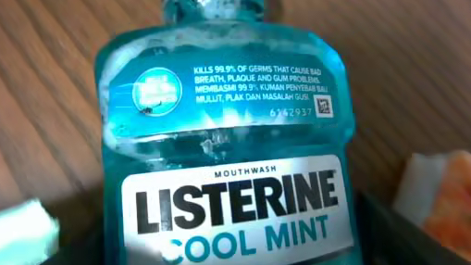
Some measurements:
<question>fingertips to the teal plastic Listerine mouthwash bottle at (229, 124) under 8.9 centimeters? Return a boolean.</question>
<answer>True</answer>
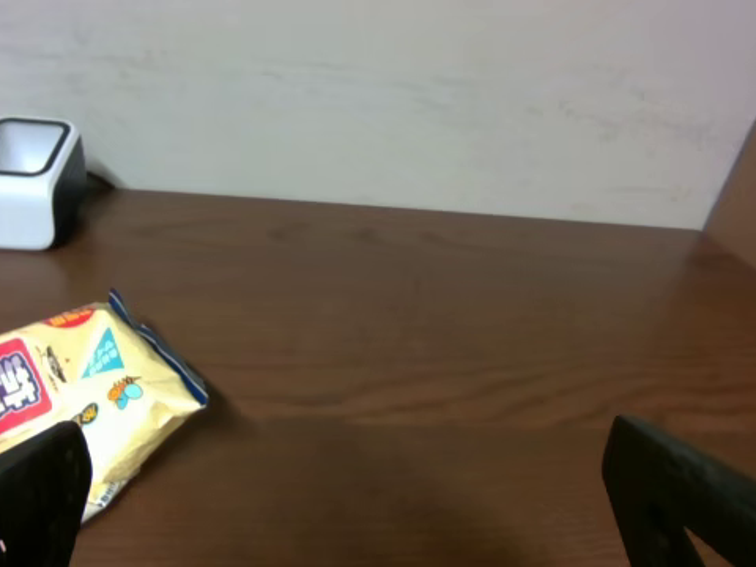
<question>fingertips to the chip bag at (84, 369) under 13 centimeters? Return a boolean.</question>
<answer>False</answer>
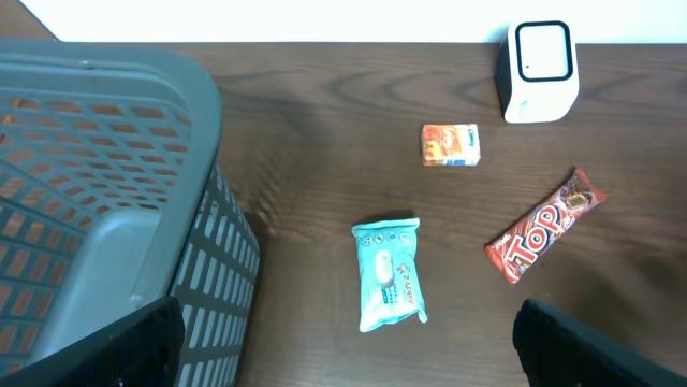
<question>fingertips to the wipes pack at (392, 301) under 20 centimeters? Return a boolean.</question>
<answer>False</answer>
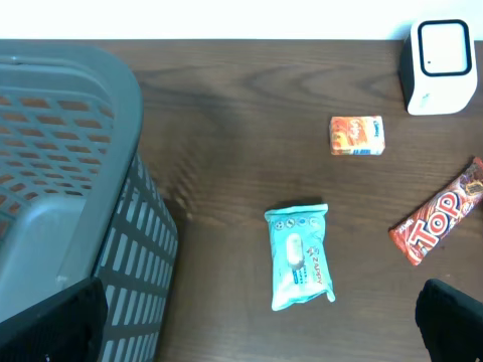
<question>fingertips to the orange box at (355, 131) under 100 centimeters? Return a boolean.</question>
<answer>True</answer>
